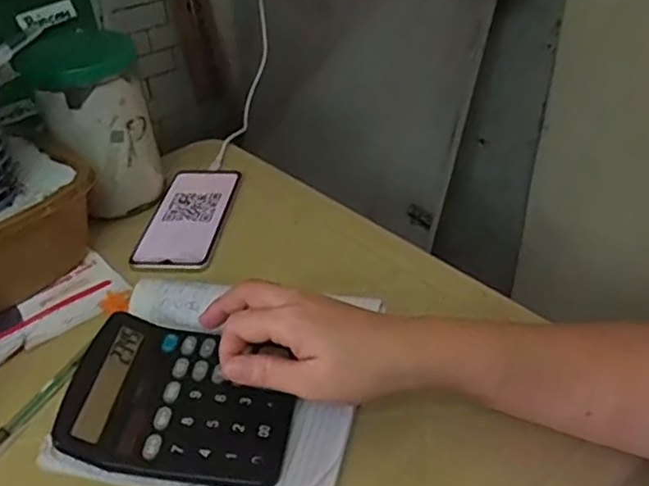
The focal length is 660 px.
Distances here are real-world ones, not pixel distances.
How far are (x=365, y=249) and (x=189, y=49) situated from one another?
1270 mm

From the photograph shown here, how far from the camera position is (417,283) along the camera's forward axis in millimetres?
569

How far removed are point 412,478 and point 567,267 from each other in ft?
3.19

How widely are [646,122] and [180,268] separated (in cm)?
87.6

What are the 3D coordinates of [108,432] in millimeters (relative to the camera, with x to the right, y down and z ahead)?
(-138, 121, 427)

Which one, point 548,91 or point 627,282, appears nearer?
point 548,91

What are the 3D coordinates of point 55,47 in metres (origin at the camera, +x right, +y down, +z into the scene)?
(-0.264, -0.192, 0.649)

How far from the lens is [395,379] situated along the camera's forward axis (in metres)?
0.41

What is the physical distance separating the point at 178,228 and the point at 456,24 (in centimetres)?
60.5

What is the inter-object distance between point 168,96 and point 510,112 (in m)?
1.01

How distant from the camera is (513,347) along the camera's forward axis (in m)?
0.42

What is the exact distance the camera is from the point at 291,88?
55.50 inches

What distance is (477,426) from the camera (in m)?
0.43

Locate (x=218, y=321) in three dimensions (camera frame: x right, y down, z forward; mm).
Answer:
(-76, 57, 478)

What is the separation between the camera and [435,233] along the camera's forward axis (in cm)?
116.4

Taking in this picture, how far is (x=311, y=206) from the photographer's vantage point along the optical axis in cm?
63.6

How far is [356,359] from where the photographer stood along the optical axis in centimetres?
41.4

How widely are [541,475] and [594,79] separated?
0.81m

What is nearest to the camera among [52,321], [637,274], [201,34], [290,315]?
[290,315]

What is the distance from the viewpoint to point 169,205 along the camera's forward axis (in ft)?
2.19

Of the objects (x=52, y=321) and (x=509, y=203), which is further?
(x=509, y=203)

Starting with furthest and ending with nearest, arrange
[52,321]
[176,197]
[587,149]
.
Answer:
[587,149]
[176,197]
[52,321]

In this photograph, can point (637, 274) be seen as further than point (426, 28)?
Yes
